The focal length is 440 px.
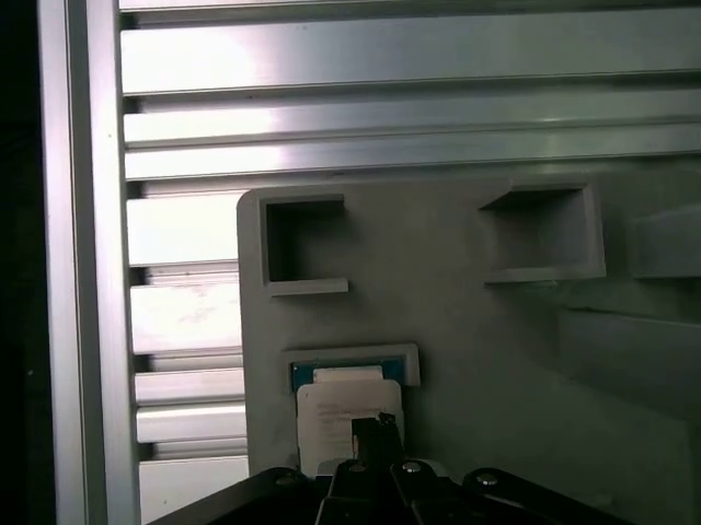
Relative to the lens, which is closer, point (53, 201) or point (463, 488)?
point (463, 488)

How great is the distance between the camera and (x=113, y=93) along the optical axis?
200mm

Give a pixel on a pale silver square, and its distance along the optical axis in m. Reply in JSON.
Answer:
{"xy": [333, 395], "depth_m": 0.176}

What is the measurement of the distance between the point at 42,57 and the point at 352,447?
0.22m

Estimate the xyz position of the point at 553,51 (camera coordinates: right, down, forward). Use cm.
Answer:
(9.8, -10.3, 20.6)

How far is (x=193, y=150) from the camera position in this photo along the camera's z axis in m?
0.20

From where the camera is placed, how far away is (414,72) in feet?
0.67

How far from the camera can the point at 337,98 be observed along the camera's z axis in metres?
0.20

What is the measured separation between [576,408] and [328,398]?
0.11 metres

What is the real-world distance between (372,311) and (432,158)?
0.252 feet

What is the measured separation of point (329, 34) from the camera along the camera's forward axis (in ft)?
0.67

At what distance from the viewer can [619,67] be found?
0.676 feet

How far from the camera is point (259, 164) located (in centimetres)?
20.2

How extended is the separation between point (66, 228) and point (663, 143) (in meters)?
0.28

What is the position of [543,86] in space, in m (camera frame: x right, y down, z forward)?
(0.093, -0.086, 0.206)

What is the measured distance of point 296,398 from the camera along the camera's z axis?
0.18 meters

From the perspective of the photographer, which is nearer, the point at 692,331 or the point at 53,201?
the point at 692,331
